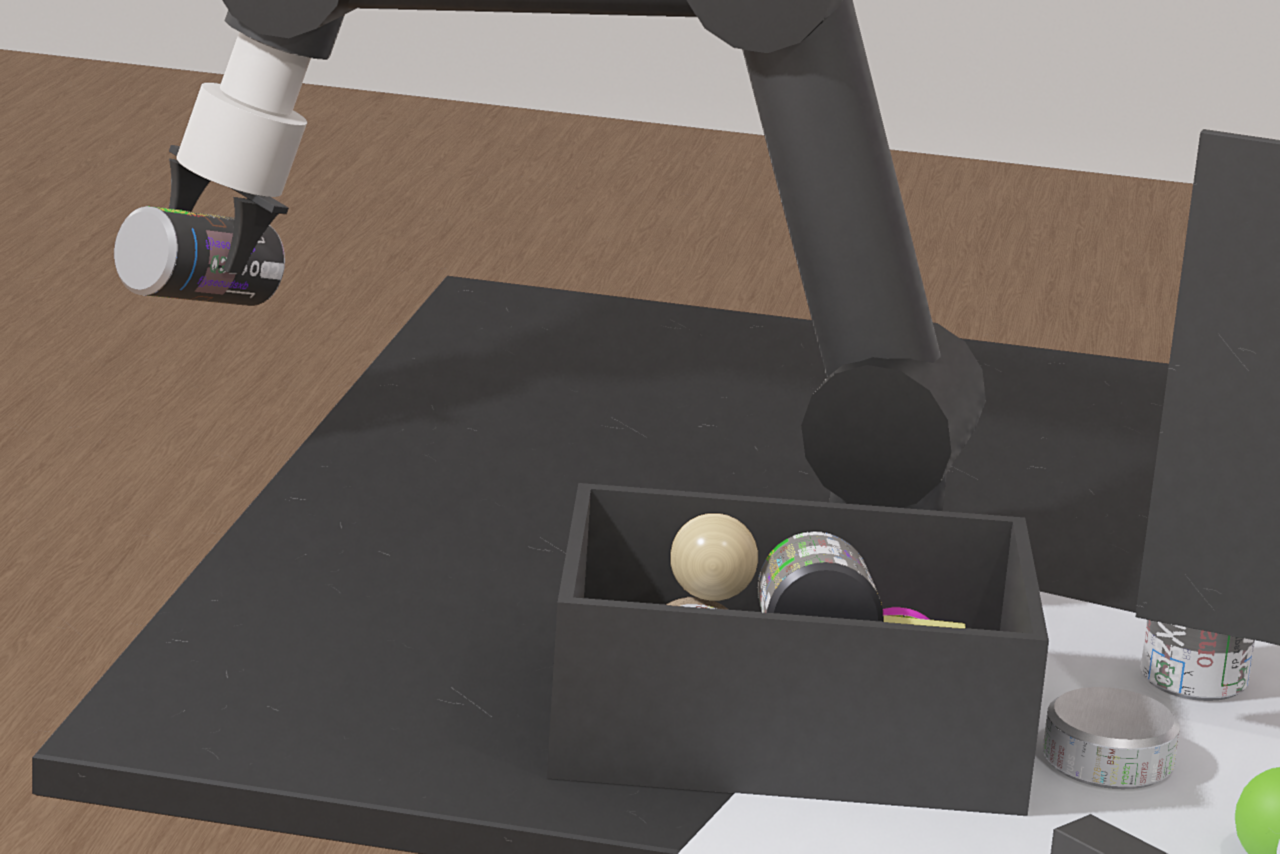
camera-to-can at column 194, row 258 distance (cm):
226
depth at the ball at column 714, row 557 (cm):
196
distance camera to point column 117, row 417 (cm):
468
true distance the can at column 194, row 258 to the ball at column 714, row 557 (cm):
53
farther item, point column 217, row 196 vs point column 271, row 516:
point column 217, row 196
